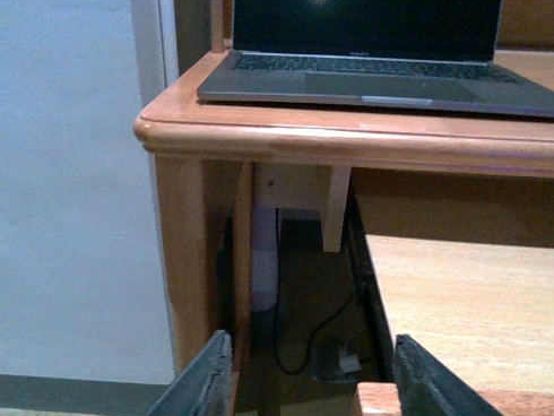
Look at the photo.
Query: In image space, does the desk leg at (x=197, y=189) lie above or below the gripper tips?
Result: Above
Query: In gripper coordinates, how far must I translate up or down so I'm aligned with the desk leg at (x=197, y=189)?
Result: Down 0.059 m
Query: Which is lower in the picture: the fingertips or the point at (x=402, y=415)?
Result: The point at (x=402, y=415)
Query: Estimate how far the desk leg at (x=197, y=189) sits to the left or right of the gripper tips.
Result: Left 0.064 m
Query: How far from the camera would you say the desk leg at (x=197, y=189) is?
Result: 0.343 m
